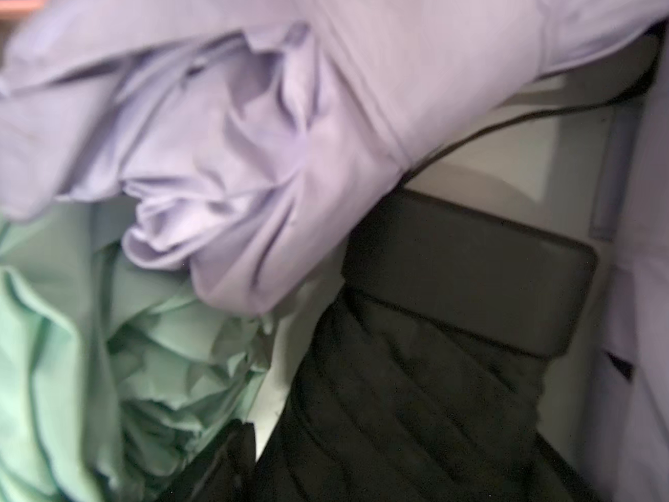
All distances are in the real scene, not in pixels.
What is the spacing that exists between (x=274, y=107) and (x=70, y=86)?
1.02 inches

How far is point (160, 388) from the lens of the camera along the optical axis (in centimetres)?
7.1

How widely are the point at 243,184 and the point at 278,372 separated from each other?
0.072 m

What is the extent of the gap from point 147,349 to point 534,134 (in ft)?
0.310

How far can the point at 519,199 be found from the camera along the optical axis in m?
0.081

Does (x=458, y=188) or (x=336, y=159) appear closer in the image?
(x=336, y=159)

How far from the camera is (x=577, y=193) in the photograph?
0.077 m

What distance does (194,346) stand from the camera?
0.229 ft

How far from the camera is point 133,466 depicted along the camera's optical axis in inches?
3.00

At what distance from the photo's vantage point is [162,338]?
0.067 metres

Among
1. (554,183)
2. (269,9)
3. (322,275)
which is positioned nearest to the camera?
(269,9)

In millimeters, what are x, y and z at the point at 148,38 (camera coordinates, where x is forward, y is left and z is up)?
(44, 23, 24)

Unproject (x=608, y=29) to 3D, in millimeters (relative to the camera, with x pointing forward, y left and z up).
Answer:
(45, -40, 30)

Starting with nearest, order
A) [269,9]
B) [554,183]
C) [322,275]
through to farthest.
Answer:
[269,9]
[554,183]
[322,275]

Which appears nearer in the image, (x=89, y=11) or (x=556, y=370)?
(x=89, y=11)

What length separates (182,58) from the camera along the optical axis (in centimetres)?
4.6

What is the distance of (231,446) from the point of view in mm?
88

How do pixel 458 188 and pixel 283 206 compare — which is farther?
pixel 458 188

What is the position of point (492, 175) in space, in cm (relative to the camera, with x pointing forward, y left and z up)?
(8.3, -4.0, 1.8)

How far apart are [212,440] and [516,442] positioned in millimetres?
69

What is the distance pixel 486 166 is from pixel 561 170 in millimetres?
18

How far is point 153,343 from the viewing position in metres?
0.068
